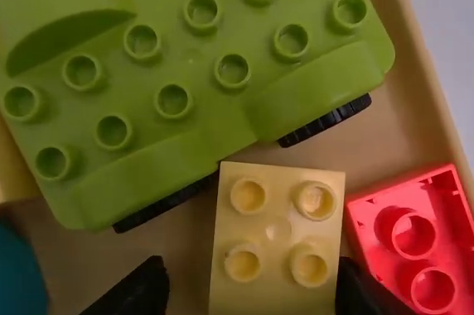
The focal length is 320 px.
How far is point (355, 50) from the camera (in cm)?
7.4
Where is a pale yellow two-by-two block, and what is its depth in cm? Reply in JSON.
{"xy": [279, 236], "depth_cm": 8.1}
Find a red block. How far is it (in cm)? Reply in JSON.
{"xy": [431, 255], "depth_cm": 9.0}
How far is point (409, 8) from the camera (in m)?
0.090
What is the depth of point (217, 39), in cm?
7.9
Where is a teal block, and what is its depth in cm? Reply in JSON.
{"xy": [3, 288], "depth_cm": 8.5}
